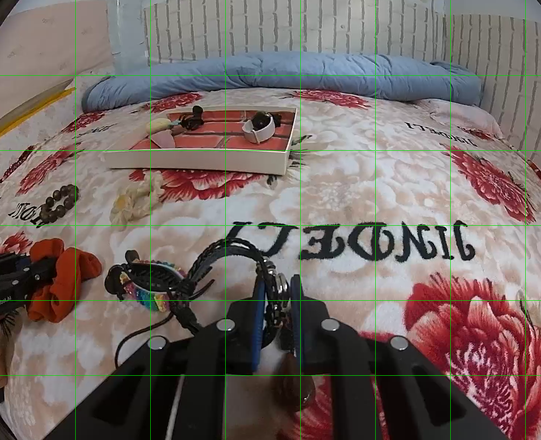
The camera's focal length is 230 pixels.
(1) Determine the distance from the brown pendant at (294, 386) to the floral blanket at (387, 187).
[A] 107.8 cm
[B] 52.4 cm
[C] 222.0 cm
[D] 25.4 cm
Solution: D
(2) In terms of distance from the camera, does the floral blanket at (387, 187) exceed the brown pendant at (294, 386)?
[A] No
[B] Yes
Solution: B
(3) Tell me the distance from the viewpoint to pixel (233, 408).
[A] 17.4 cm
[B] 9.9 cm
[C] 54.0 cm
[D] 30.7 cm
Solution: B
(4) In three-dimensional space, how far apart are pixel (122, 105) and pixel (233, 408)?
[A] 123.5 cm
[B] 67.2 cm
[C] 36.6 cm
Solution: A
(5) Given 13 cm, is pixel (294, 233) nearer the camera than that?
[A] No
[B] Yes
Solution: A
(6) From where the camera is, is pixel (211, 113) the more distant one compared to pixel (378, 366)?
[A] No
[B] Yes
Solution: B
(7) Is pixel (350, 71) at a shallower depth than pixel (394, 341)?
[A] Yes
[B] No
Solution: B
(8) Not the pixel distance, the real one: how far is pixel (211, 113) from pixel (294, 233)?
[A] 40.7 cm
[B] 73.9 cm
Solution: A
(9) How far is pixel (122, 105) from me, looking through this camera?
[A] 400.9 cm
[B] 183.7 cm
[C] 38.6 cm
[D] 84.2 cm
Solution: D
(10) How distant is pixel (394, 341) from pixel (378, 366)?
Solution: 1.0 cm
